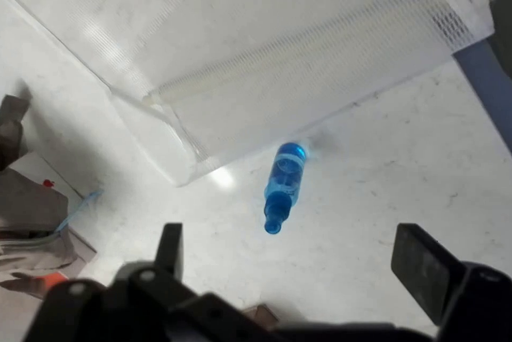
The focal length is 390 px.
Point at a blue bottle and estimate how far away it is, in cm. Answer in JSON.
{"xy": [282, 185], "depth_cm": 35.2}
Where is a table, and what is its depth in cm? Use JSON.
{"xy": [402, 182], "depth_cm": 40.5}
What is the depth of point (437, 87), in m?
0.347
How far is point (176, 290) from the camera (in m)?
0.108
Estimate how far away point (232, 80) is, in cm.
39.3
